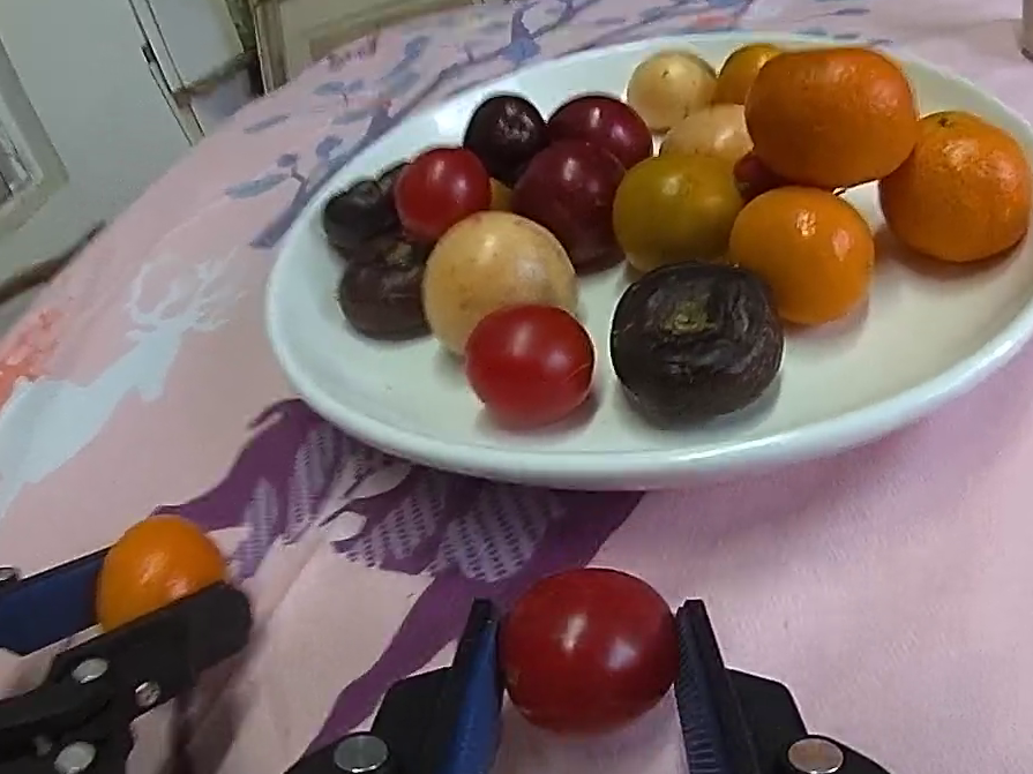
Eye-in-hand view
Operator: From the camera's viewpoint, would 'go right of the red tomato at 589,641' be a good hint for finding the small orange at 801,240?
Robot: Yes.
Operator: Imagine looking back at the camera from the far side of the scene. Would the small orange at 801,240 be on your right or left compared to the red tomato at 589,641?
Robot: Left.
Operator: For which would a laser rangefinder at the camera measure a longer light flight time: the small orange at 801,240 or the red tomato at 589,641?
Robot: The small orange.
